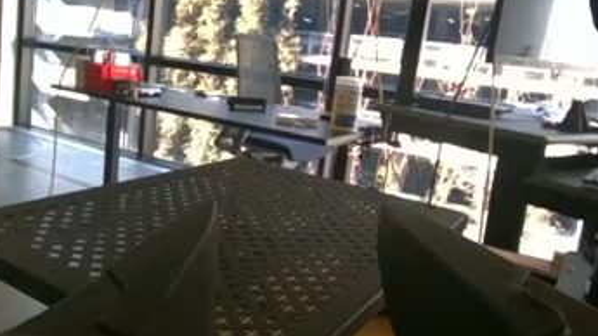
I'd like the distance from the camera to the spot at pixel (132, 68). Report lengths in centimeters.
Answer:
Estimated at 269.0 centimeters.
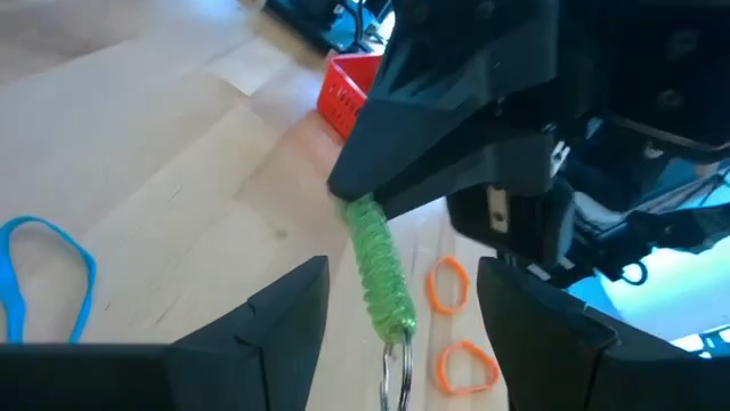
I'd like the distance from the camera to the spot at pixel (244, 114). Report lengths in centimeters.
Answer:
Estimated at 32.4 centimeters.
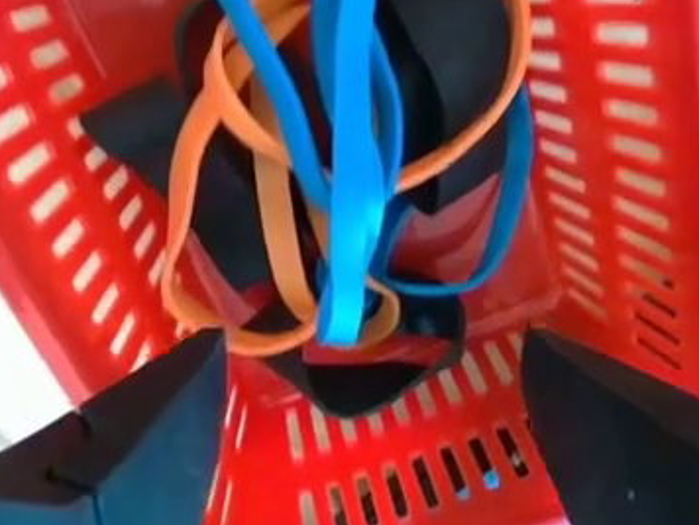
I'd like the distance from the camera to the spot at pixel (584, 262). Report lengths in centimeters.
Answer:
Estimated at 15.5 centimeters.
